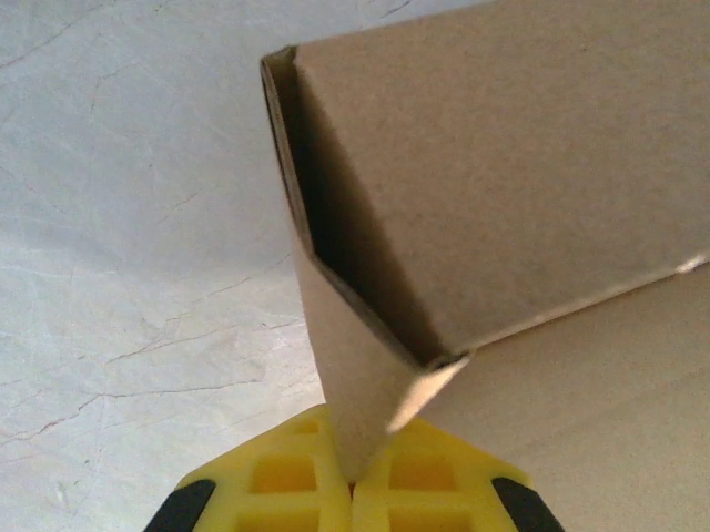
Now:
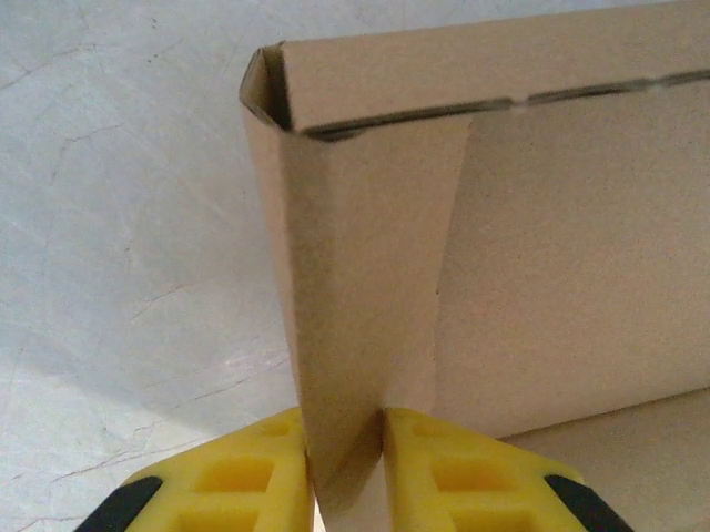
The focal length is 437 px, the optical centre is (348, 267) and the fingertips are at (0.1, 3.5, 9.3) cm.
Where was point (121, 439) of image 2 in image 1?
[156, 328]
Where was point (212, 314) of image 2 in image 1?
[219, 218]
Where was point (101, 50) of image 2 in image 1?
[120, 4]
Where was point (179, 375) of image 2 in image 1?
[197, 272]
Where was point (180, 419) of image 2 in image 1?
[201, 312]
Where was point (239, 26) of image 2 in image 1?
out of view
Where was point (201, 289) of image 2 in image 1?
[209, 198]
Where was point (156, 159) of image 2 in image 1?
[167, 90]
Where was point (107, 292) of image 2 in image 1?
[137, 201]
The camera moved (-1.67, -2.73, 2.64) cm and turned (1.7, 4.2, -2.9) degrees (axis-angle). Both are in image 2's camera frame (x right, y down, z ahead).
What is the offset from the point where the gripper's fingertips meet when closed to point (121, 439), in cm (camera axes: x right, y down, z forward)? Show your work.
In image 1: (156, 328)
Lens distortion: small
Corrected for the turn = (156, 328) rotated by (-1.7, -4.2, 2.9) degrees = (112, 333)
Parallax in y = 333 - 439 = -106 px
Pixels from centre = 333 - 267 = 66 px
Depth = (focal length · move down - pixels from centre · move ahead) / parallax = (437 · (-2.73) - 66 · 2.64) / (-106) = (-1193.01 - 174.24) / (-106) = -1367.25 / (-106) = 12.9 cm
Right of the camera = (x - centre x) · depth / focal length = (121 - 348) · 12.9 / 437 = -6.7 cm
Down from the camera = (y - centre y) · depth / focal length = (439 - 267) · 12.9 / 437 = 5.1 cm
From the fingertips = (right, down, depth) - fingertips = (-6.7, 5.1, 12.9) - (0.1, 3.5, 9.3) = (-6.8, 1.6, 3.6) cm
Between the fingers? no
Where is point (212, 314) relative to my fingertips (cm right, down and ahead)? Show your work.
In image 1: (219, 218)
Lens distortion: small
Corrected for the turn = (219, 218) rotated by (-1.7, -4.2, 2.9) degrees = (186, 223)
Parallax in y = 223 - 314 = -91 px
Pixels from centre = 223 - 267 = -44 px
Depth = (focal length · move down - pixels from centre · move ahead) / parallax = (437 · (-2.73) - (-44) · 2.64) / (-91) = (-1193.01 - (-116.16)) / (-91) = -1076.85 / (-91) = 11.8 cm
Right of the camera = (x - centre x) · depth / focal length = (212 - 348) · 11.8 / 437 = -3.7 cm
Down from the camera = (y - centre y) · depth / focal length = (314 - 267) · 11.8 / 437 = 1.3 cm
From the fingertips = (right, down, depth) - fingertips = (-3.7, 1.3, 11.8) - (0.1, 3.5, 9.3) = (-3.8, -2.2, 2.5) cm
Between the fingers? no
